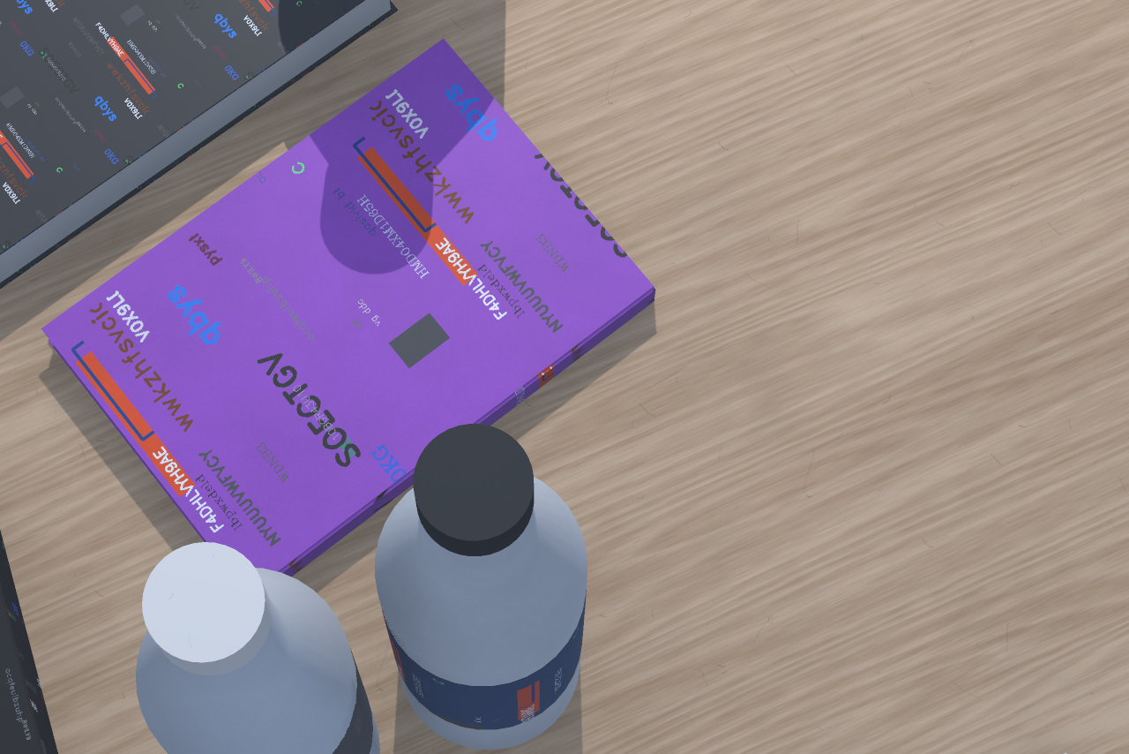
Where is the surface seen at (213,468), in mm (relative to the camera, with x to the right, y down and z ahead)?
(-117, 30, 883)

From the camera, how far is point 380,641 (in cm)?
88.1

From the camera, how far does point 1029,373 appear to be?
910 millimetres

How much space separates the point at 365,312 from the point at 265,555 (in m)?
0.090

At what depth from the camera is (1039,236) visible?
0.925 meters

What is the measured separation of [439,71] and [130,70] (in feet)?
0.350

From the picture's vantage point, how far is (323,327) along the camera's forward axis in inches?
35.36

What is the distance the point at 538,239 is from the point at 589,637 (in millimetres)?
137

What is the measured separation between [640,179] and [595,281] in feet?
0.155

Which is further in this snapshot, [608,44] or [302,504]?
[608,44]

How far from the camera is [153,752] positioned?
34.22 inches

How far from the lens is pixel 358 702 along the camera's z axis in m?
0.767

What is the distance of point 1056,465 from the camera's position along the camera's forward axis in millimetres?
901

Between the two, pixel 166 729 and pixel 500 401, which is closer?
pixel 166 729

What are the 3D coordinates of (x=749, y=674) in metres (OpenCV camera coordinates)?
(0.061, 0.098, 0.879)

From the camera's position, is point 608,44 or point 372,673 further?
point 608,44

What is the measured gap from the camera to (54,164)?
90.1 centimetres
